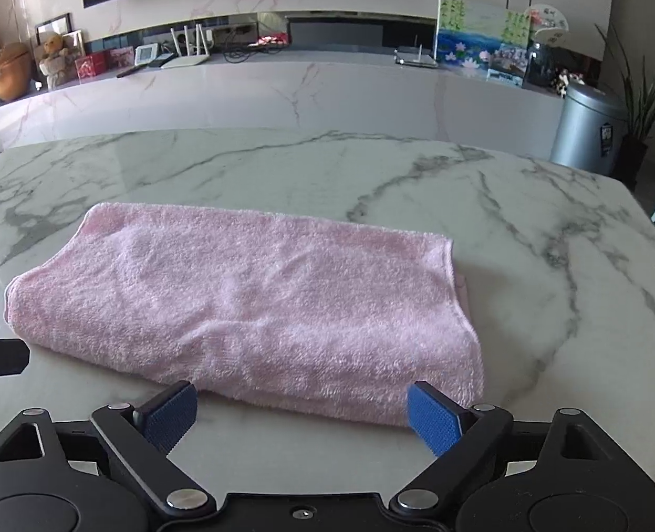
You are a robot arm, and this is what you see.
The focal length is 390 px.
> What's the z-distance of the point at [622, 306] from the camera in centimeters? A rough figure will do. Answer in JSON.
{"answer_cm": 27}
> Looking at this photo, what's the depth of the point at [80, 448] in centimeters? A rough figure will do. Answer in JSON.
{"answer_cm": 7}
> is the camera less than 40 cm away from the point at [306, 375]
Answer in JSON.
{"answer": true}
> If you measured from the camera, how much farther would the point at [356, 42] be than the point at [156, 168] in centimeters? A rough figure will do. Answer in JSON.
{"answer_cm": 104}
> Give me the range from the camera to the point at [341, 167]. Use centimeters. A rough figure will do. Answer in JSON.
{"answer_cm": 43}
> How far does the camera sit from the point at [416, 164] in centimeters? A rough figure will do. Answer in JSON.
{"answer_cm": 44}
